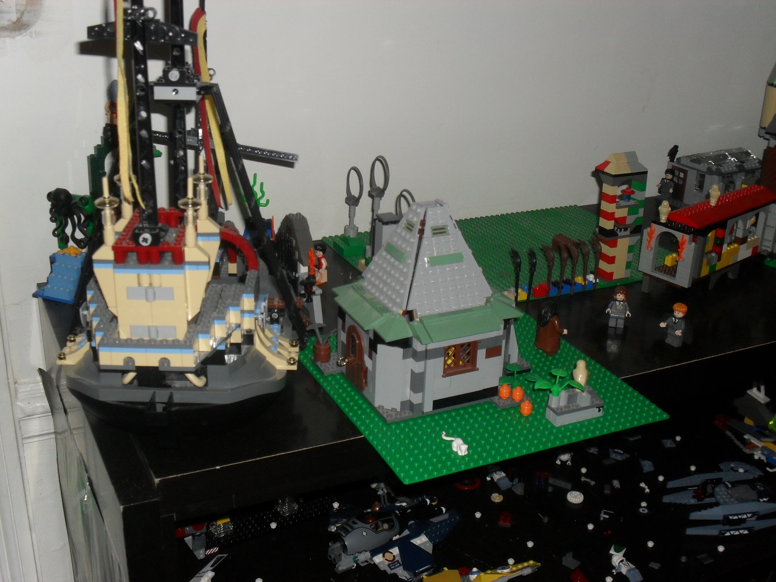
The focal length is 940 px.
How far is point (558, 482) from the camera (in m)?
1.291
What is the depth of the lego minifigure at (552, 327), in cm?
89.7
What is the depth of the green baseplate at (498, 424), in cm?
85.1
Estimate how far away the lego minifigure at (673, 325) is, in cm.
92.6
